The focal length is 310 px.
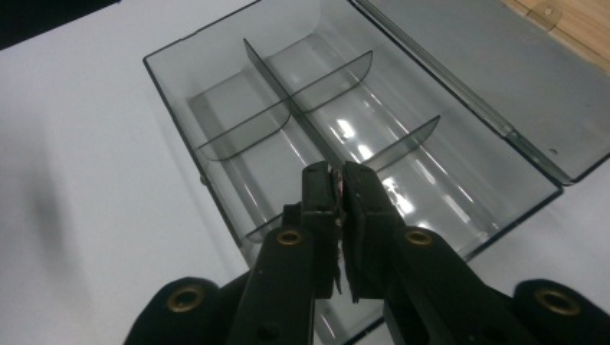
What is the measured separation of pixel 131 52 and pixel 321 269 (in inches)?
9.84

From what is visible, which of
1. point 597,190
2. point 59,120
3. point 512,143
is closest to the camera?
point 512,143

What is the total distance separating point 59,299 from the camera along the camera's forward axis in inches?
6.65

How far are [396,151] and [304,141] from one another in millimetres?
56

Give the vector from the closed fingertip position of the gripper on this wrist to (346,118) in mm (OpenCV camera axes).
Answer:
(18, -41, 87)

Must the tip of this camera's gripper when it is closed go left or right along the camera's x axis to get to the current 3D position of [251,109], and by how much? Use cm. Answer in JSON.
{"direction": "left", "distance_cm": 4.4}

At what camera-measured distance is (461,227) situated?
0.163 meters

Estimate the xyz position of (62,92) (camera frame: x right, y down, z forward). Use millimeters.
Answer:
(-182, -60, 233)

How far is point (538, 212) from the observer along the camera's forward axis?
0.164m

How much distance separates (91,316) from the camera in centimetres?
16.4

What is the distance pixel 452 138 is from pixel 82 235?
226 millimetres

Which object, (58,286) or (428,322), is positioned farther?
(58,286)

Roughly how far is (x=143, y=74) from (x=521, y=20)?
10.98 inches

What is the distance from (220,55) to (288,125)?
0.214 feet

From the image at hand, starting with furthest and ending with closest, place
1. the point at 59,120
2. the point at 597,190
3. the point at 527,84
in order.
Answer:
1. the point at 59,120
2. the point at 527,84
3. the point at 597,190

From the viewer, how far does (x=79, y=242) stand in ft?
0.596

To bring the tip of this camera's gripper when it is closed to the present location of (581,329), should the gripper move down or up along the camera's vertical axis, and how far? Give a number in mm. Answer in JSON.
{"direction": "down", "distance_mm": 18}

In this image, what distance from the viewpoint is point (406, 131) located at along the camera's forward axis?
7.52 inches

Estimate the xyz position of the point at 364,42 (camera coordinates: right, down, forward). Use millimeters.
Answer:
(41, -89, 214)

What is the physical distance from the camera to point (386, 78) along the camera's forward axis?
0.675ft

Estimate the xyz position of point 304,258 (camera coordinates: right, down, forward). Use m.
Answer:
(0.000, 0.018, 0.064)

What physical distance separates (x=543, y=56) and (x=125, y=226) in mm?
287

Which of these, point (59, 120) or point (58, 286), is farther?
point (59, 120)

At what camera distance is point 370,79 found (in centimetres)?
20.8

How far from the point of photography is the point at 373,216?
73mm

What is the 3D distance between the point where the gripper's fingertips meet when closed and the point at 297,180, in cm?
7.3

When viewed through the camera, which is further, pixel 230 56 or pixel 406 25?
pixel 406 25
